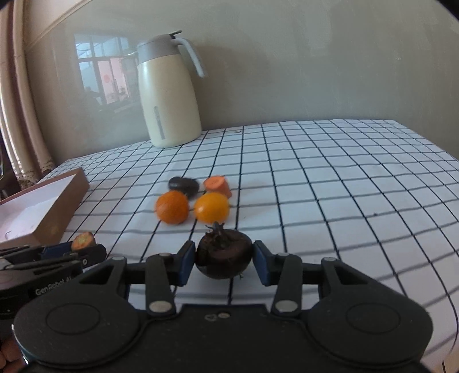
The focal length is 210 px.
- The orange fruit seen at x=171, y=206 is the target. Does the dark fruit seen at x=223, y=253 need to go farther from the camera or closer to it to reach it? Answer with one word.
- farther
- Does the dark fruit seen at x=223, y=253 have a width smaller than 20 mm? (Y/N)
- N
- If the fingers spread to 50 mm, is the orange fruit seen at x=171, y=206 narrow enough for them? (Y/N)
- Y
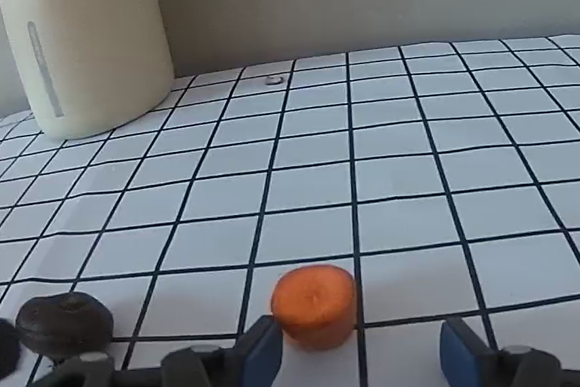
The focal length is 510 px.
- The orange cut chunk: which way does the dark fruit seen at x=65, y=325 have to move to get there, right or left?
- right
